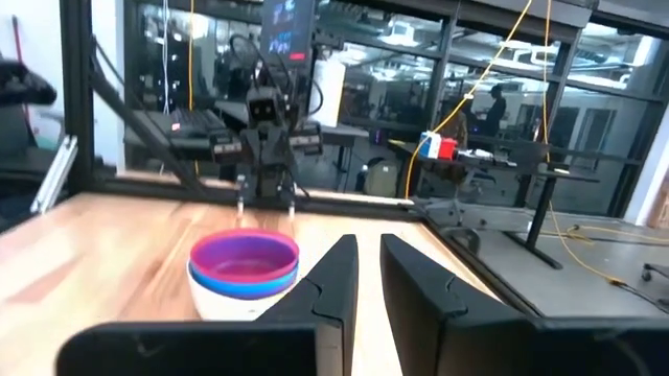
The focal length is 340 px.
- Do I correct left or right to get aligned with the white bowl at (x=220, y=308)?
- left
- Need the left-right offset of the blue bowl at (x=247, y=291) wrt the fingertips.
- left 100 mm
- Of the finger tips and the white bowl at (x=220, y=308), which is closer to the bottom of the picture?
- the white bowl at (x=220, y=308)
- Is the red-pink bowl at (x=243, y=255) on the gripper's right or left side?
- left
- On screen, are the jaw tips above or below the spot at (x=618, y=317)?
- above
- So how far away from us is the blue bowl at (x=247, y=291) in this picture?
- 325 mm
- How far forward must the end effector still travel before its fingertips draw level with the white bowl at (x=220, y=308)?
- 160 mm
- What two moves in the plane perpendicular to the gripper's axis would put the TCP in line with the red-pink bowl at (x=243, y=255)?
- left 134 mm, down 173 mm
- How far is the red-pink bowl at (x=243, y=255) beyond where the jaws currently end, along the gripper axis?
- 276 mm
